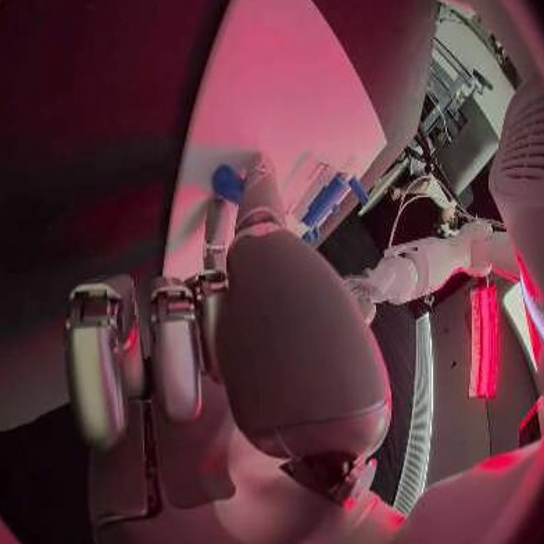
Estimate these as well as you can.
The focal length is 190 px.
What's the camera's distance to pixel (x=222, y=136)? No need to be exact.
8 cm.
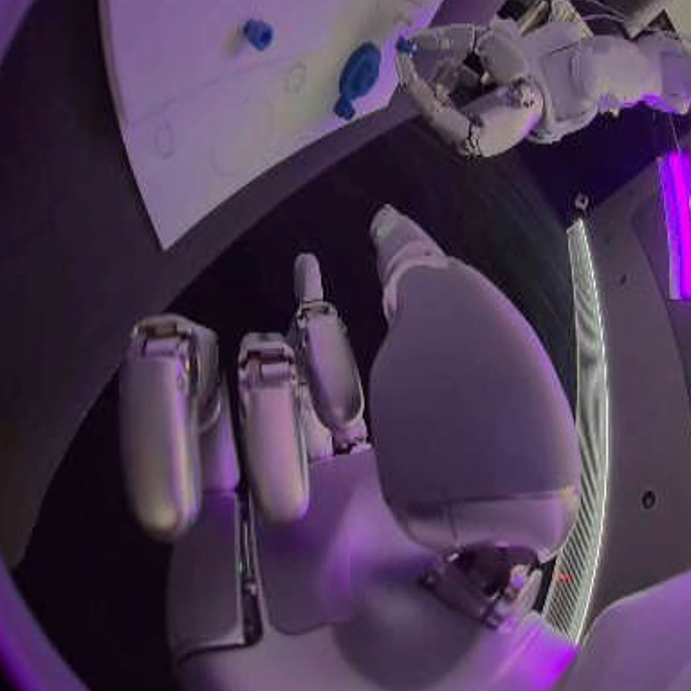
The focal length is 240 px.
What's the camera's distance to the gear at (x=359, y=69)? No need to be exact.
19 cm.
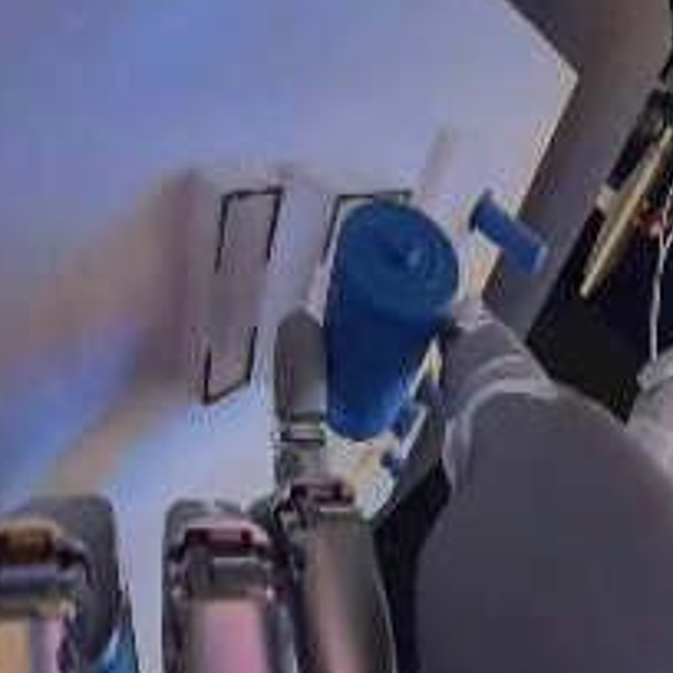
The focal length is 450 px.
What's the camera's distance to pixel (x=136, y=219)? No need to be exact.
10 cm.
